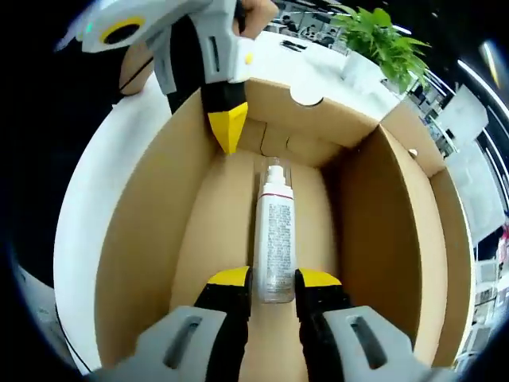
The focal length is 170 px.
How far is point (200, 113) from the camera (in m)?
0.104
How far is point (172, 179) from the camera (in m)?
0.091
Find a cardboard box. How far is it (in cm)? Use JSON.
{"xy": [380, 219], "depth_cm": 11.0}
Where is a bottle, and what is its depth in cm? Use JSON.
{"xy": [274, 262], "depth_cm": 11.5}
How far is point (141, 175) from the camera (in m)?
0.060
